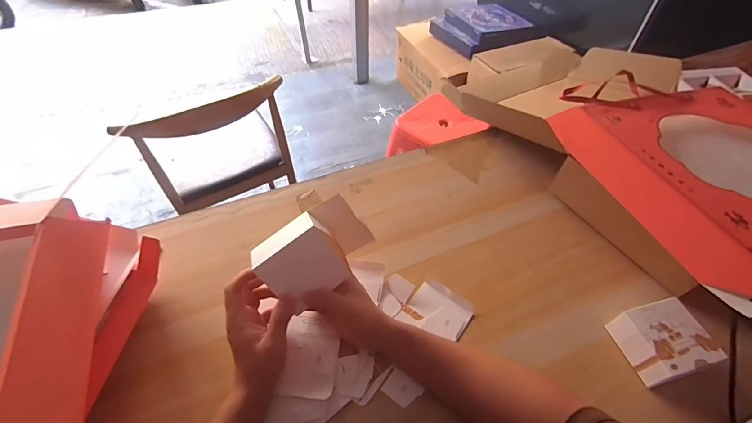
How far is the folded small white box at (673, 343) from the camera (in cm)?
46.5
